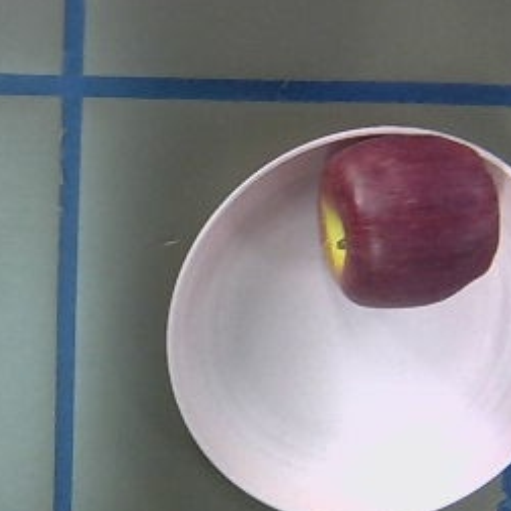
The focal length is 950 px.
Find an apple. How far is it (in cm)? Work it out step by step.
Position in the image: (406, 199)
Edge pixels: (321, 221), (497, 221)
Apparent size = 497 − 321 = 176 px
Actual size ≈ 7.4 cm
Distance from the camera = focal length × actual size ÷ apparent size = 950 × 7.4 ÷ 176 = 39.9 cm
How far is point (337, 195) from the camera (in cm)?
40.8
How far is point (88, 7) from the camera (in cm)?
43.7
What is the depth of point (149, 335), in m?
0.48
